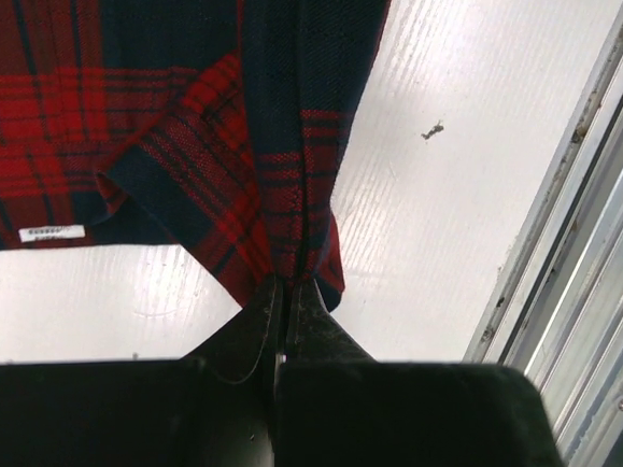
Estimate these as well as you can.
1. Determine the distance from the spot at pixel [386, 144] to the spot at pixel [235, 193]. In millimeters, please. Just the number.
84
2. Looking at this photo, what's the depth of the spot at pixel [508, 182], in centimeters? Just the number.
23.1
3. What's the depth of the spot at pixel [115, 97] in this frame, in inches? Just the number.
7.4
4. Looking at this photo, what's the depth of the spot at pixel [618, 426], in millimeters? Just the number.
286
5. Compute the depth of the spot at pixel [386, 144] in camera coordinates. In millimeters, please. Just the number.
218
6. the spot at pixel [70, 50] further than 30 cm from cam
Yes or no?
no
